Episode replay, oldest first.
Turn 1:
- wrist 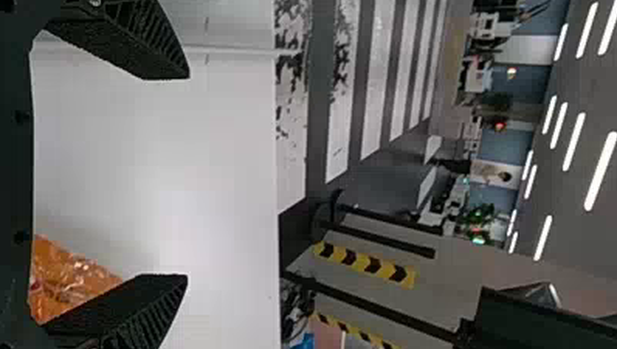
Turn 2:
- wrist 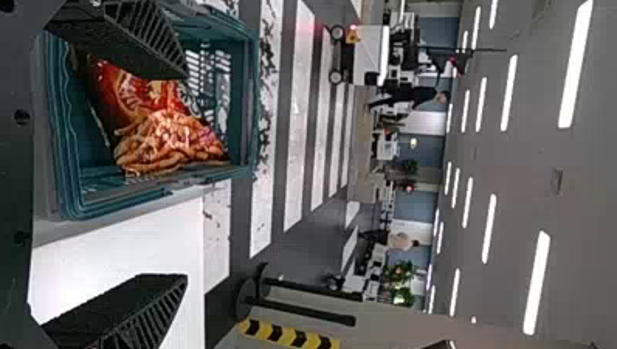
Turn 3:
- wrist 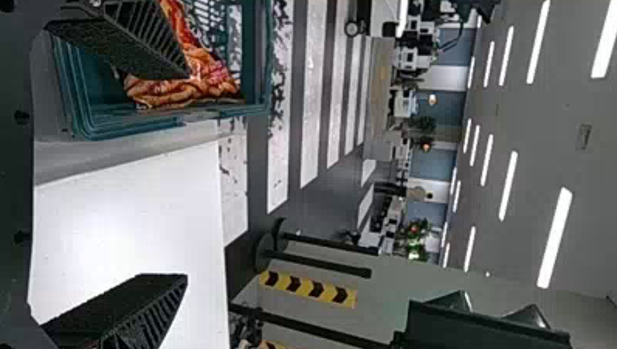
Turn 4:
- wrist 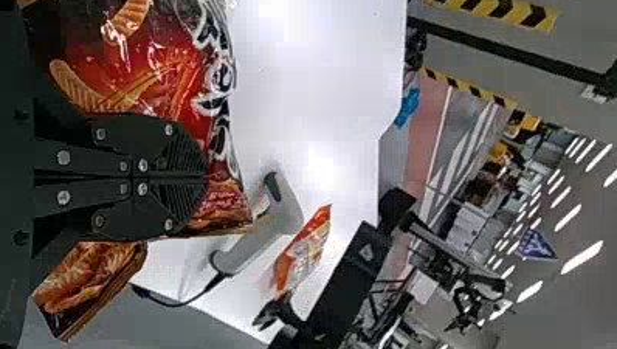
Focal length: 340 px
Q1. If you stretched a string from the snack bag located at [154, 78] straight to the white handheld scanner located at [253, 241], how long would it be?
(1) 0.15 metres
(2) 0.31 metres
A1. 2

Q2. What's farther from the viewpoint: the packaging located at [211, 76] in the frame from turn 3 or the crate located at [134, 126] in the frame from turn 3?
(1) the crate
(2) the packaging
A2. 2

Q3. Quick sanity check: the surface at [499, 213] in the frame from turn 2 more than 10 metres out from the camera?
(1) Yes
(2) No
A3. 2

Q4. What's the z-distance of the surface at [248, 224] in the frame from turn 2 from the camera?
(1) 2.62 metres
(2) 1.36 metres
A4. 1

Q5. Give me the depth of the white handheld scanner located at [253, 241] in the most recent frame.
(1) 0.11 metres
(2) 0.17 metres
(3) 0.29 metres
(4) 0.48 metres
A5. 4

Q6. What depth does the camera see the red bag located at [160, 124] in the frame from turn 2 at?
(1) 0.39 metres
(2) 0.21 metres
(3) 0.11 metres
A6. 1

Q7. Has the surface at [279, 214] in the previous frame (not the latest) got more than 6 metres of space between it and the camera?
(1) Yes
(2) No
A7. 2

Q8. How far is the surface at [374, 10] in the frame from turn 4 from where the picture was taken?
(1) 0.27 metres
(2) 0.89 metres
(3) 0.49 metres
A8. 3

